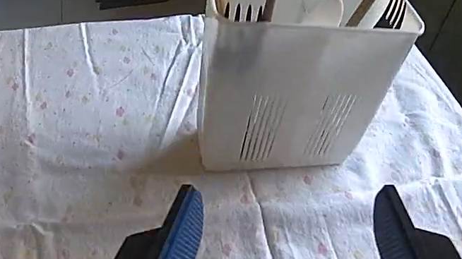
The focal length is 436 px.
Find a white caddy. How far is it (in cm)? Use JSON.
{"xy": [291, 105], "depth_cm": 31.4}
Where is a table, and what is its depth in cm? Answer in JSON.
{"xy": [45, 121], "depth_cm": 35.1}
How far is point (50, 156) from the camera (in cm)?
32.8
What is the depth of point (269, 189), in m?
0.360
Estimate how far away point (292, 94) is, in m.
0.304
